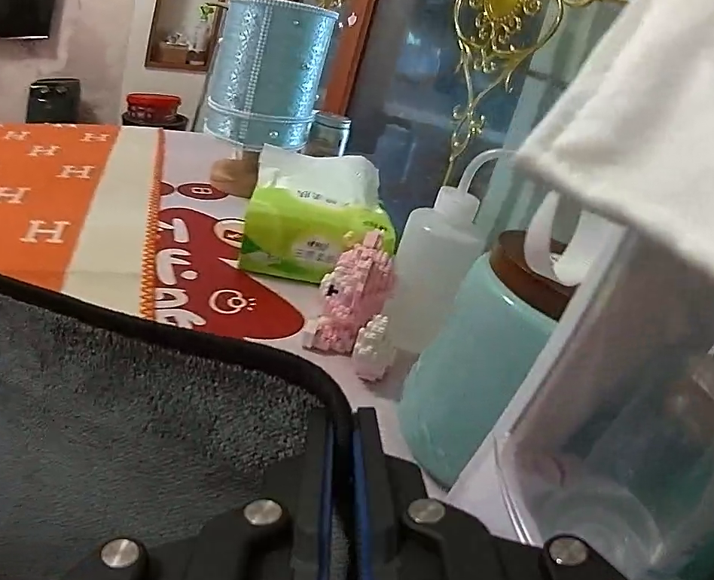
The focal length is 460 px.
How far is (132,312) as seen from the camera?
314mm

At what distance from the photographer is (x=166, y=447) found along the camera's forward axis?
13.6 cm

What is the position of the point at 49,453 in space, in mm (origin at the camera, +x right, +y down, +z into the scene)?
(-118, 63, 141)

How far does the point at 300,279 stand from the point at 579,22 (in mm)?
343

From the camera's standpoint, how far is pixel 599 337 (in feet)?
0.36

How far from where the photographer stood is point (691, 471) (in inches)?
3.87

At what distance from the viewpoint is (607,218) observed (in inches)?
2.85

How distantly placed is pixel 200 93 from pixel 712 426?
1971 millimetres

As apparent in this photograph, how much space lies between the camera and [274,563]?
6.4 centimetres

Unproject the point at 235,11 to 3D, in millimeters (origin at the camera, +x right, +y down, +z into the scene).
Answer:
(-138, -325, 453)

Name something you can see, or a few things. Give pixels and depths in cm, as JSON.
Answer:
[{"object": "towel", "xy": [37, 423], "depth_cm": 14.5}]

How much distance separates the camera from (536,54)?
14.35 inches

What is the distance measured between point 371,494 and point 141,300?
11.86 inches

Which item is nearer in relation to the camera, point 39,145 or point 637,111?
point 637,111

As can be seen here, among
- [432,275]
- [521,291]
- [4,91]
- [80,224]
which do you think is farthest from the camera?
[4,91]

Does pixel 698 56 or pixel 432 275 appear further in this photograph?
pixel 432 275

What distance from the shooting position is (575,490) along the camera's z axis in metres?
0.11

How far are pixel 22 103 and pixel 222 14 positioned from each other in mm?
963
